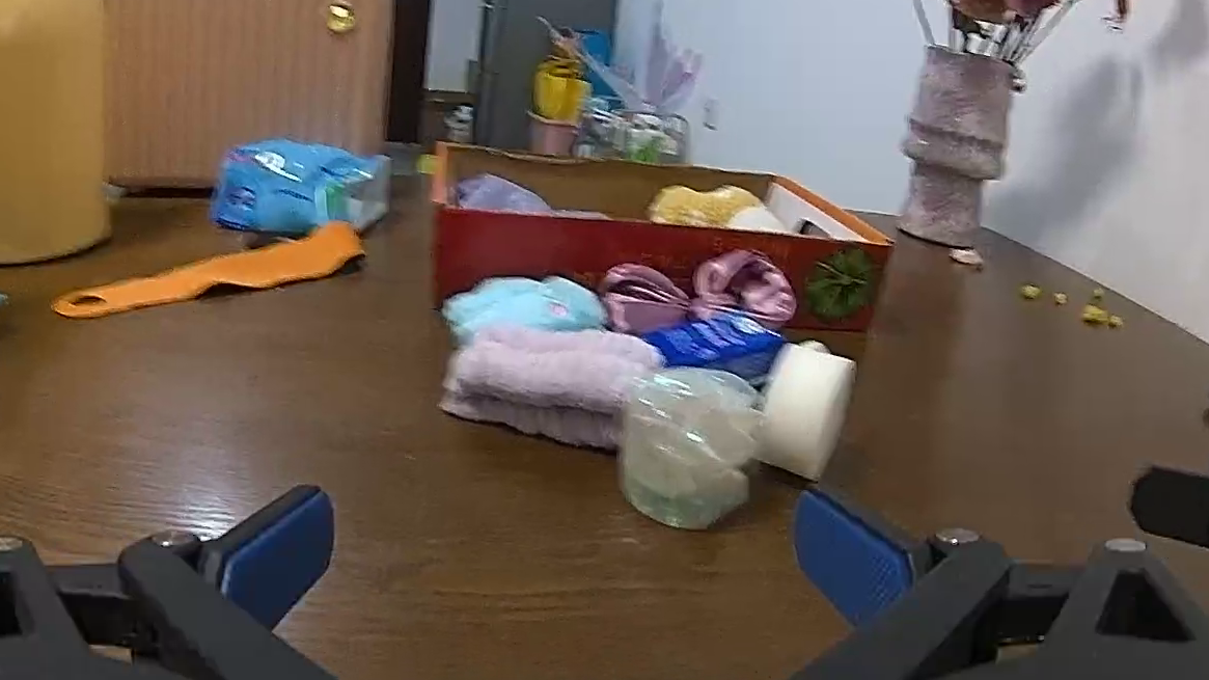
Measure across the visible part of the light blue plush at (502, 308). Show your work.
True size ≈ 8.8 cm
Endpoints: (444, 316), (597, 297)
Size in the image = √((597 − 444)² + (316 − 297)²) = 154 px
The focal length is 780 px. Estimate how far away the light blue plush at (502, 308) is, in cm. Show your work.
Distance from the camera = focal length × true size / size in the image = 780 × 8.8 / 154 = 44.6 cm
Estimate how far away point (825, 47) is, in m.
1.552
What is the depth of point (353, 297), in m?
0.504
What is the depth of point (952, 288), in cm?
69.7
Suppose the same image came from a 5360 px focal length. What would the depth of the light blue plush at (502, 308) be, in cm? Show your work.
Distance from the camera = focal length × true size / size in the image = 5360 × 8.8 / 154 = 306.3 cm
